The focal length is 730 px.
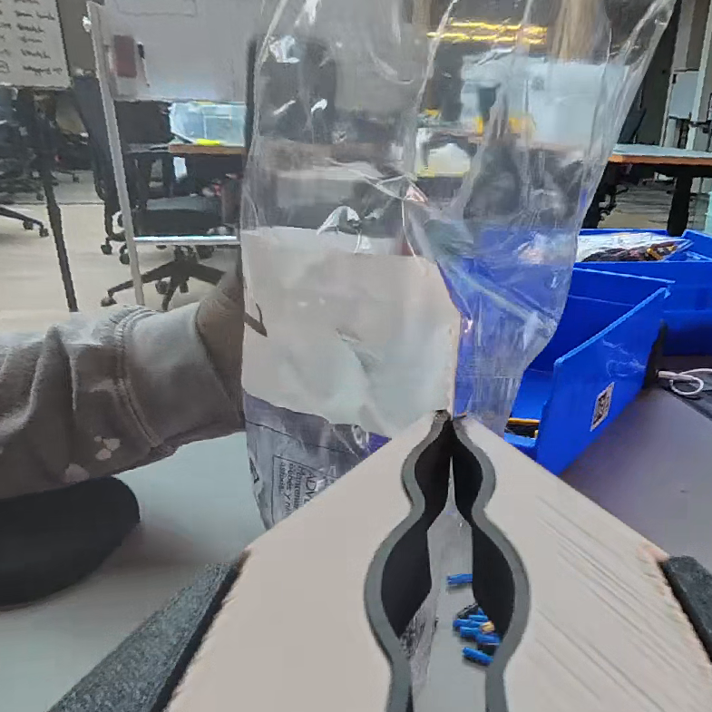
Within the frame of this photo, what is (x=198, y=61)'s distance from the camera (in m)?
2.541

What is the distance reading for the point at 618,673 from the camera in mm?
71

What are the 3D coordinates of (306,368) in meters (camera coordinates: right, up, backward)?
(-0.009, -0.005, -0.160)

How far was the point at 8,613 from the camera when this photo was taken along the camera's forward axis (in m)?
0.374

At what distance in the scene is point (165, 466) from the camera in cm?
53.6

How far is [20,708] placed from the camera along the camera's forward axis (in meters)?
0.307

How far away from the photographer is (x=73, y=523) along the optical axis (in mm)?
425

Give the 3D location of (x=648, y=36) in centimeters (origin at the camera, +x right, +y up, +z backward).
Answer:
(6.0, 6.0, -15.2)

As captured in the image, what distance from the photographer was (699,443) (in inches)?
21.57

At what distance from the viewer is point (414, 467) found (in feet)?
0.377

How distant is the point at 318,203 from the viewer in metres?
0.165
